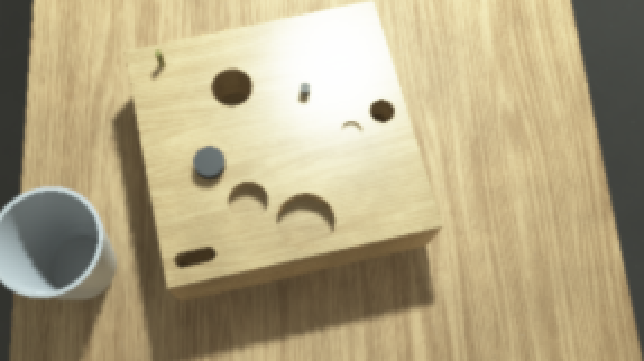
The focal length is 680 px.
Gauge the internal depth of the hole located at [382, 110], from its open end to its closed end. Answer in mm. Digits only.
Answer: 30
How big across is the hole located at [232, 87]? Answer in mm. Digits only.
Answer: 34
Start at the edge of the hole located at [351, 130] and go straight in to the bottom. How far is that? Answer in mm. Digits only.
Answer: 4
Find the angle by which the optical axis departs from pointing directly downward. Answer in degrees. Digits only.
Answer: 19
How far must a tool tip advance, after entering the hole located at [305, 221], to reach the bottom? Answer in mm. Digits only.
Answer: 14
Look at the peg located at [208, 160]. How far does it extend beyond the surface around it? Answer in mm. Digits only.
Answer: 10
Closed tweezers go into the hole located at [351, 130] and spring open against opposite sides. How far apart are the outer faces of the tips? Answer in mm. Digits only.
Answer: 18
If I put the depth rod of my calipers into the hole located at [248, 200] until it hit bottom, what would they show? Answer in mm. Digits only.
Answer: 13
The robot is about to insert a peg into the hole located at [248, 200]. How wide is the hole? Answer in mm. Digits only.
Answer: 31
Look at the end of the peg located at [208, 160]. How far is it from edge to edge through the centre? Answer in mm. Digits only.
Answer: 24
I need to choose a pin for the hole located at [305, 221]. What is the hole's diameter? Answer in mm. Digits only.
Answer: 45
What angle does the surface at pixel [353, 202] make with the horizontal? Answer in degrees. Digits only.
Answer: 0
